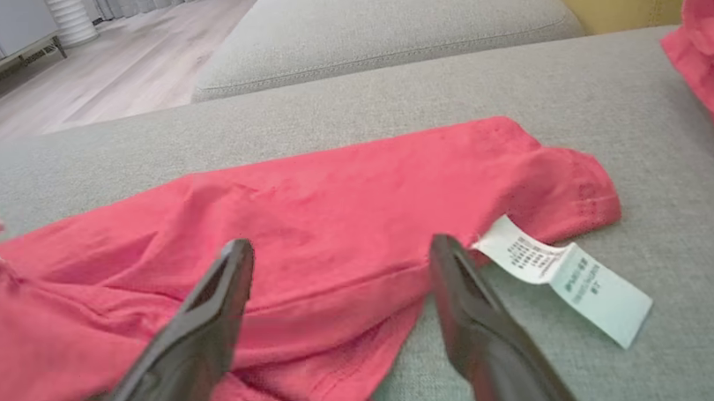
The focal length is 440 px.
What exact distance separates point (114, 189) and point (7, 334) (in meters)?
0.161

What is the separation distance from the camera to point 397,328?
16.4cm

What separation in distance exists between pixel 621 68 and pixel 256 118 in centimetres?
26.8

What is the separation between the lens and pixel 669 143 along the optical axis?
0.227m

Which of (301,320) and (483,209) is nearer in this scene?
(301,320)

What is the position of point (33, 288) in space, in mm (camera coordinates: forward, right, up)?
(160, -126, -34)

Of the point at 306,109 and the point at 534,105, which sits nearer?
the point at 534,105

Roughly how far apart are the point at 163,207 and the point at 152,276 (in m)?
0.054

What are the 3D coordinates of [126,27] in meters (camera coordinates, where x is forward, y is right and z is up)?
(3.243, -1.752, 1.315)

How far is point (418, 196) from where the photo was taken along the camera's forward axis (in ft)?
0.673

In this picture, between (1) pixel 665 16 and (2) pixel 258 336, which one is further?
(1) pixel 665 16

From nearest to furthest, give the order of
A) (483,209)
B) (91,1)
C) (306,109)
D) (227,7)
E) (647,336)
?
(647,336) < (483,209) < (306,109) < (227,7) < (91,1)

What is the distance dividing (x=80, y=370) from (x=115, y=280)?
4.6cm

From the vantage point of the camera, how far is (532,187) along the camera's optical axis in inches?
7.51

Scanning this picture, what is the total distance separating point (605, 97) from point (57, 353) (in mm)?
312

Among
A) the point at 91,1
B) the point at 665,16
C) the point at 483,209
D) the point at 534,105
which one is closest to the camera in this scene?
the point at 483,209

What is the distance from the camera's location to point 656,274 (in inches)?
6.61

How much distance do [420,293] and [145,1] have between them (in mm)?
4290

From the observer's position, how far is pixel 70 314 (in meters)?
0.158

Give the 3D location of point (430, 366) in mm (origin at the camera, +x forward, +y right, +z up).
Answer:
(154, 26, -59)

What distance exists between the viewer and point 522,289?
172 mm

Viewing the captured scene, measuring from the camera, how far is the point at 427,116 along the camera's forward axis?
29.2 centimetres

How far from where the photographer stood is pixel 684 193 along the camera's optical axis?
0.197 meters
